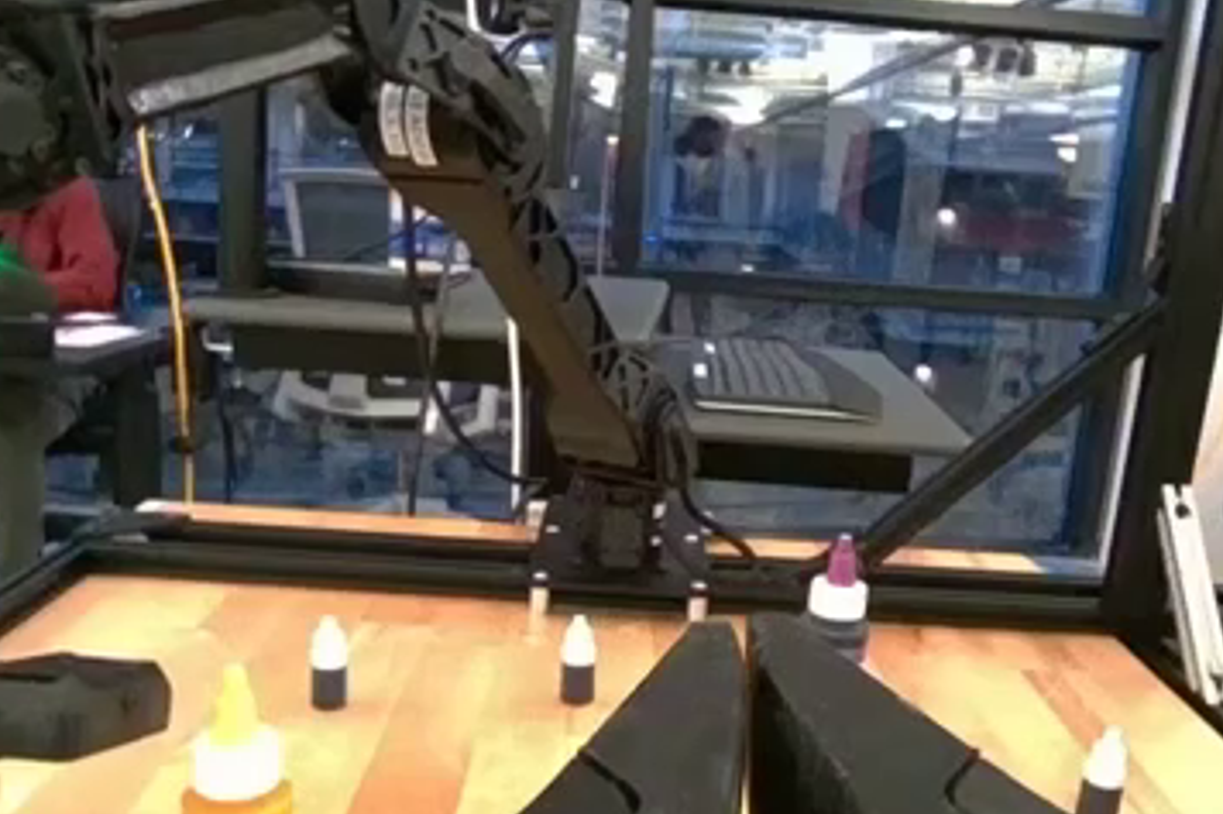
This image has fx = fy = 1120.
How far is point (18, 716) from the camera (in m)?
0.286
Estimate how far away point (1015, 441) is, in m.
0.741
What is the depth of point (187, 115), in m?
0.411
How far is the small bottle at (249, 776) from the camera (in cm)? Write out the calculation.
Real size ≈ 2.7 cm
Opposite edges: (194, 776), (283, 776)
Apparent size = 283 - 194 = 89 px
Depth = focal length × real size / apparent size = 1120 × 2.7 / 89 = 34.0 cm
